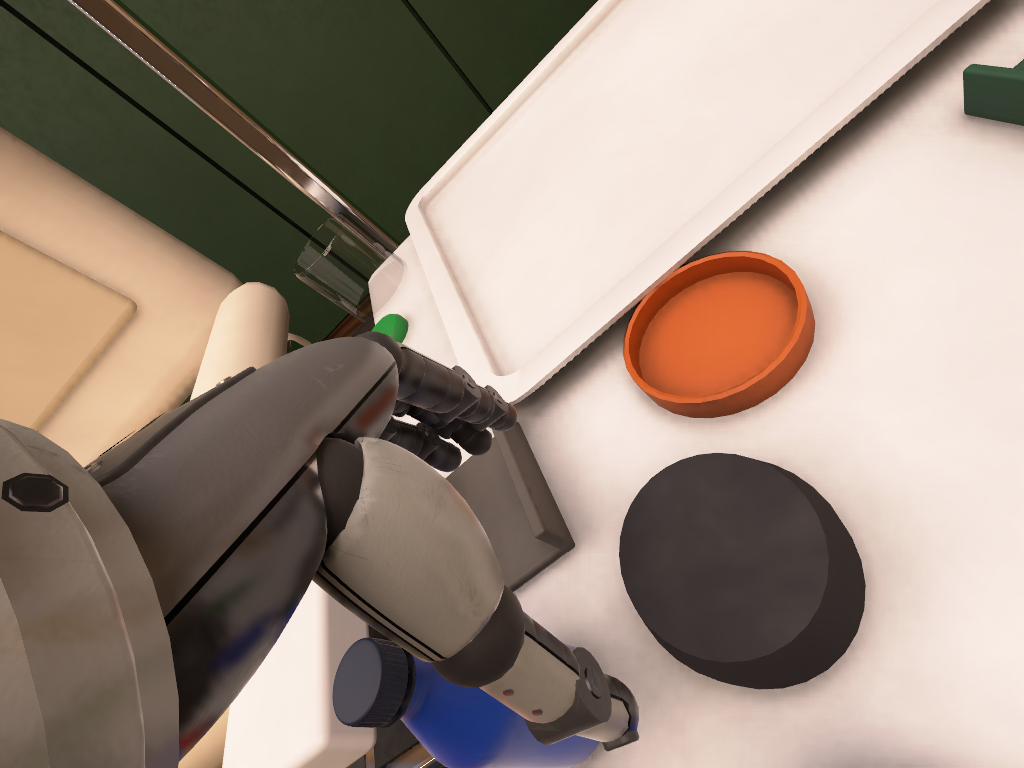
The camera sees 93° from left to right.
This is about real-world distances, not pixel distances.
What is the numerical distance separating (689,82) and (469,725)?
49.5cm

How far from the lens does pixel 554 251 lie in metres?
0.433

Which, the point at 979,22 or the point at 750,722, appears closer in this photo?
the point at 750,722

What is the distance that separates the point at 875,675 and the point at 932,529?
0.197 feet

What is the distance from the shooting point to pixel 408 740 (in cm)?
114.2

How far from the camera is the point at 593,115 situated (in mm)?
510

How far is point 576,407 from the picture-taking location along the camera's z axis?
0.338 meters

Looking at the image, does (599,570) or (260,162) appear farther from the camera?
(260,162)

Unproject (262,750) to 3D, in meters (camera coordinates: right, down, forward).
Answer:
(-0.205, 0.301, 0.399)

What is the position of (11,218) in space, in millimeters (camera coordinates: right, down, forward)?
(-800, -264, 777)

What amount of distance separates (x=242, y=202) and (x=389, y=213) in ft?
2.028

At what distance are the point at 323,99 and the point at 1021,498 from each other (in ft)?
7.679

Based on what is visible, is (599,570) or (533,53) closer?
(599,570)

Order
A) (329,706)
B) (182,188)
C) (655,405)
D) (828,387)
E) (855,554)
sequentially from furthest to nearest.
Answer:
1. (182,188)
2. (329,706)
3. (655,405)
4. (828,387)
5. (855,554)

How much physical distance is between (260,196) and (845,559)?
8.196 ft

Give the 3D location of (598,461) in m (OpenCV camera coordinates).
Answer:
(0.054, 0.049, 0.305)

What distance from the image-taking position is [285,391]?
0.254 feet

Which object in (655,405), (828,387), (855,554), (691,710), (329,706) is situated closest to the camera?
(855,554)

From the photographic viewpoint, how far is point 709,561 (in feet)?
0.650

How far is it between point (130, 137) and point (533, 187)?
2120 millimetres

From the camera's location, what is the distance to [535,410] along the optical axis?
0.362 metres

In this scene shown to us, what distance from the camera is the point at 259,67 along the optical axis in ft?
6.035

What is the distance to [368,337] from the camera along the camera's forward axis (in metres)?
0.117
